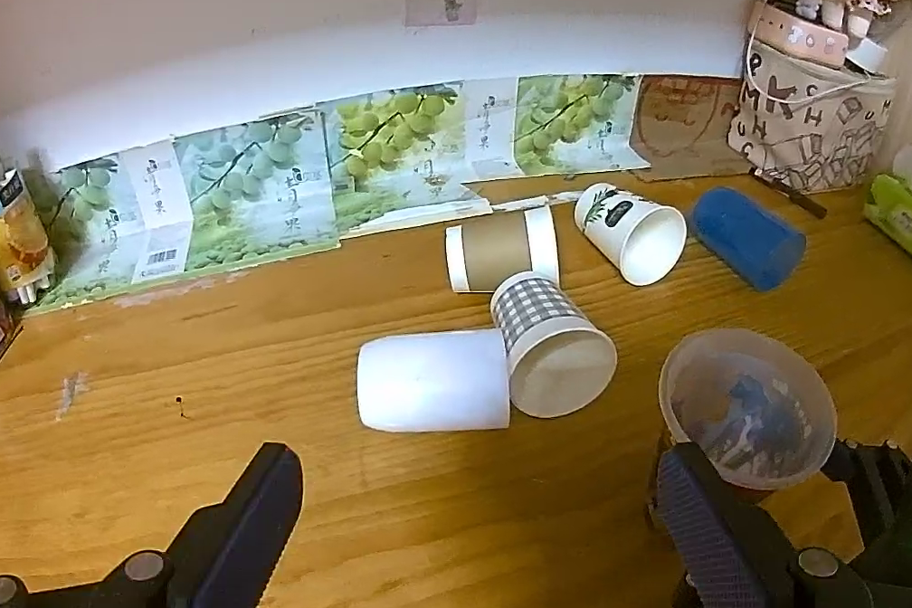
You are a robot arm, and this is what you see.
Tell me the width of the white printed cup at x=561, y=357 in the real world. In cm, please. Number only.
5.8
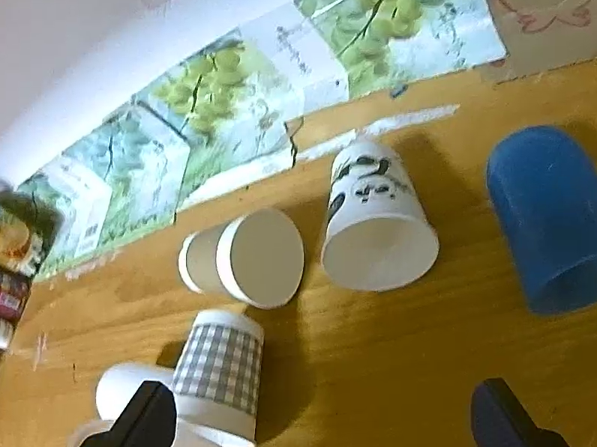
Tell me the width of the printed plastic cup at x=382, y=245 in the real world. In cm, please. Number only.
6.2
